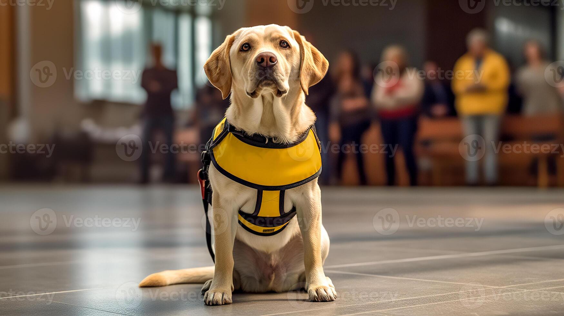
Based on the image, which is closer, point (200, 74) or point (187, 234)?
point (187, 234)

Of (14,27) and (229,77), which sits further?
(14,27)

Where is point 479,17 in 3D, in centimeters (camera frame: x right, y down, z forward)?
(475, -337, 1512)

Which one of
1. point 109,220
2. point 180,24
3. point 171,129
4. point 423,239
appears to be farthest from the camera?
point 180,24

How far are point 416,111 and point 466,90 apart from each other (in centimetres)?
123

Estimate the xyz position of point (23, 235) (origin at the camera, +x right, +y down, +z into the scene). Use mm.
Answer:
(-2171, 651, 5297)

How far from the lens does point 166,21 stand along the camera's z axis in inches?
781

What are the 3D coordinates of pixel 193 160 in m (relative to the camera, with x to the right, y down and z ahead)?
(-2.39, 0.06, 17.05)

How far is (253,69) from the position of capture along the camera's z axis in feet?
8.62

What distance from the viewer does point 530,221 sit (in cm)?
618

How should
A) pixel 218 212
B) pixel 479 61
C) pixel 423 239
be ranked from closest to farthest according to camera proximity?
1. pixel 218 212
2. pixel 423 239
3. pixel 479 61

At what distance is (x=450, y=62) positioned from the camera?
1535 cm

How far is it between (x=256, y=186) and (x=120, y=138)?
57.4 ft

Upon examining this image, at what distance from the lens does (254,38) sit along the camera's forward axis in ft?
8.86

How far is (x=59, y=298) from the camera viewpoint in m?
2.61

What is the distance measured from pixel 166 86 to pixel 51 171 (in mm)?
5306

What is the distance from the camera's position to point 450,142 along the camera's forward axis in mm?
14391

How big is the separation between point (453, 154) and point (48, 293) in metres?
12.7

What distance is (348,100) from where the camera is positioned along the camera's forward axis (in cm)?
1388

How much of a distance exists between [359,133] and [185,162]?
530 centimetres

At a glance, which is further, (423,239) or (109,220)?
(109,220)

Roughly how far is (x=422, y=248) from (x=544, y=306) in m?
1.98

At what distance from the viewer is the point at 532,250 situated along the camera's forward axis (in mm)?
3977
